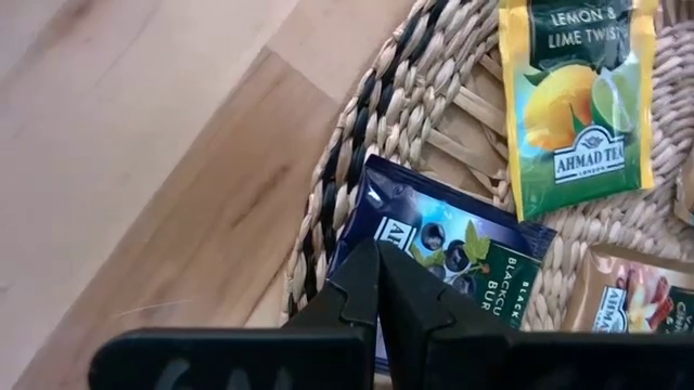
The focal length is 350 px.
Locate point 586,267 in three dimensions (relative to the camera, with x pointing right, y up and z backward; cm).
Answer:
(7.2, -2.1, -10.7)

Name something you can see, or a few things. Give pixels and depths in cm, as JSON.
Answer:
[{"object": "blackcurrant sachet", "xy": [455, 260], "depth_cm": 9.3}]

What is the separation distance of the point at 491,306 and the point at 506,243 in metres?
0.018

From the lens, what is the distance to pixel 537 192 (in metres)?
0.095

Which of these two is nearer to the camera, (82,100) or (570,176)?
(82,100)

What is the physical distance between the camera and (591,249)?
107 millimetres

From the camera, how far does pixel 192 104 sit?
7.7 cm

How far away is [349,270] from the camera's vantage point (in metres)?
0.082

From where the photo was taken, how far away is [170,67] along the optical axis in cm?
7.4

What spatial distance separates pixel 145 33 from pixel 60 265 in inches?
2.10

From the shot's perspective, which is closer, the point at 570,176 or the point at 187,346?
the point at 187,346

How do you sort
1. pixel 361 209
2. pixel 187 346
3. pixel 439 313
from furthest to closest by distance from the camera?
pixel 361 209 > pixel 439 313 > pixel 187 346

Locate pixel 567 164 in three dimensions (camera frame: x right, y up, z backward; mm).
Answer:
(60, 10, -96)

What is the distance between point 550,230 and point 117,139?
112mm

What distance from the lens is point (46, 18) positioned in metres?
0.067

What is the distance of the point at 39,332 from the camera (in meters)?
0.077

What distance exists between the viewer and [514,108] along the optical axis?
0.090 metres
